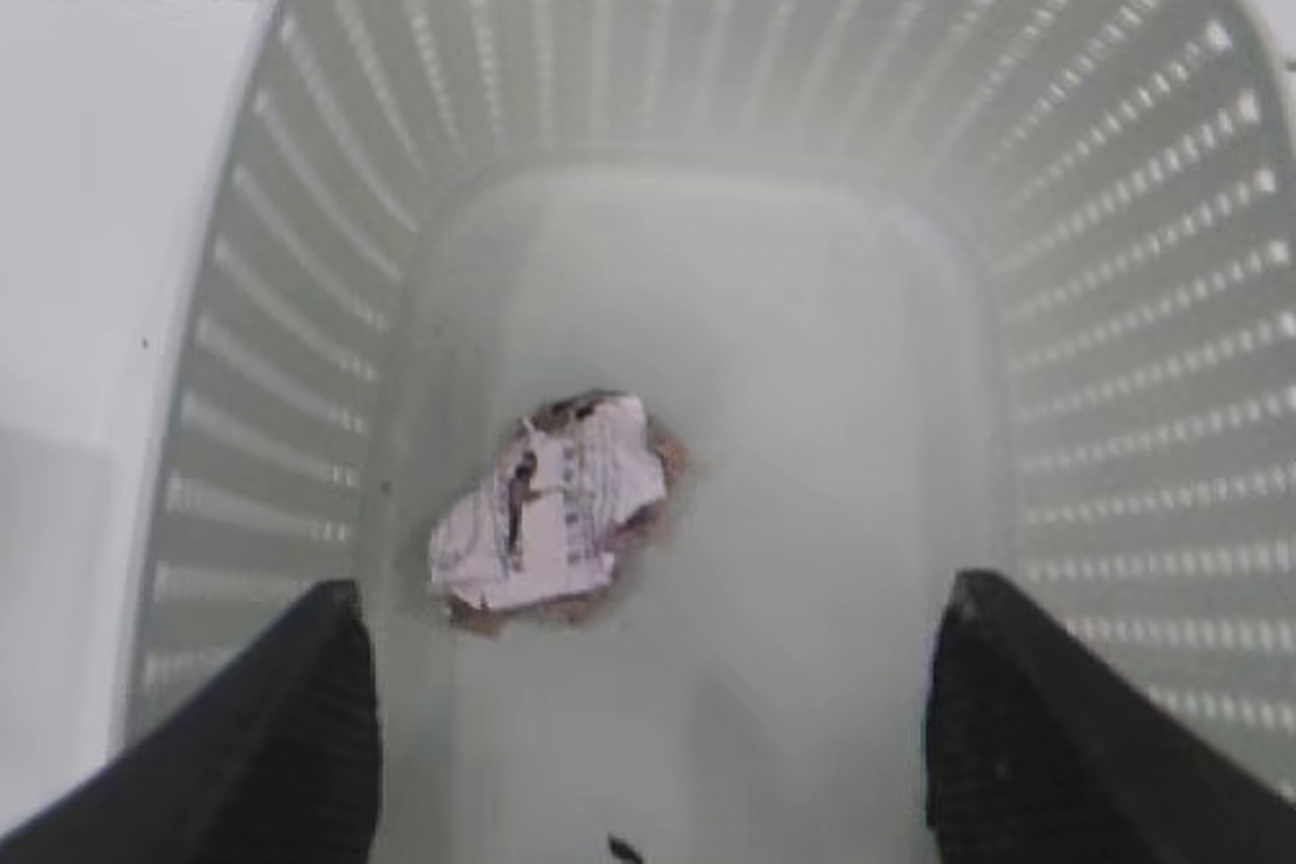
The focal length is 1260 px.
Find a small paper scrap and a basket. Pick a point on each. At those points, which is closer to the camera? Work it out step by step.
Small paper scrap: pixel (572, 487), depth ≈ 22.6 cm
Basket: pixel (927, 222), depth ≈ 26.9 cm
Comparison: 22.6 < 26.9
Closer: small paper scrap
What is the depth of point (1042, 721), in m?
0.090
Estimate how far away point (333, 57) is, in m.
0.196
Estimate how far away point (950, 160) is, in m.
0.258
